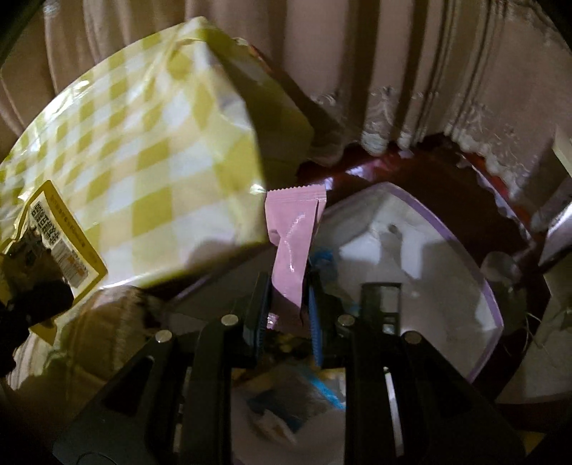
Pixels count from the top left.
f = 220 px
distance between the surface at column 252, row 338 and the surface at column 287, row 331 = 43 millimetres.
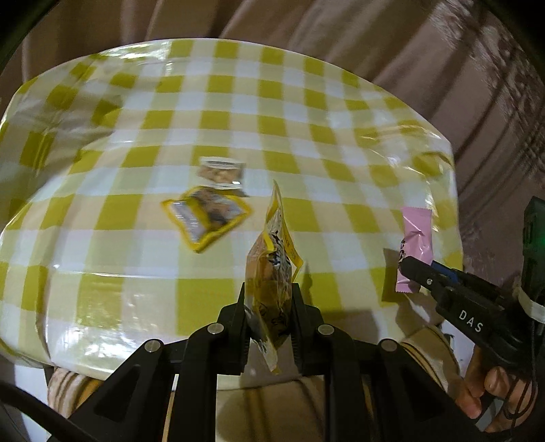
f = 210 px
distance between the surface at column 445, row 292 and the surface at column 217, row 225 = 216 millimetres.
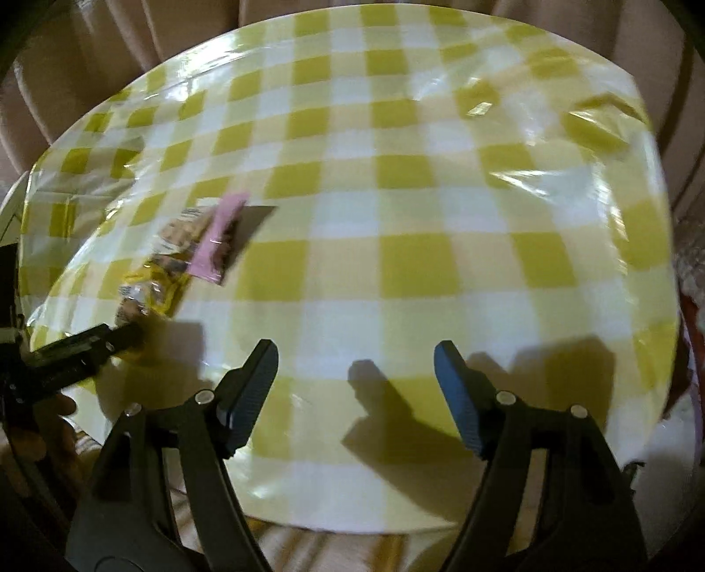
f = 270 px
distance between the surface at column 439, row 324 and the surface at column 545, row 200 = 166 millimetres.
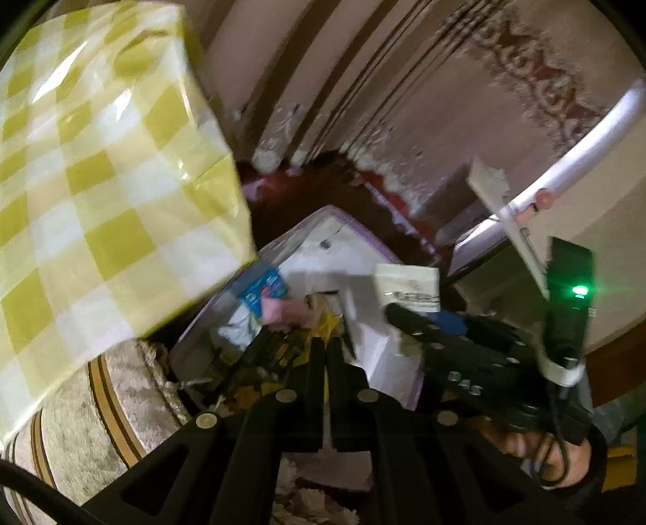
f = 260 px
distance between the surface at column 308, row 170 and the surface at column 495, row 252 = 1165 millimetres.
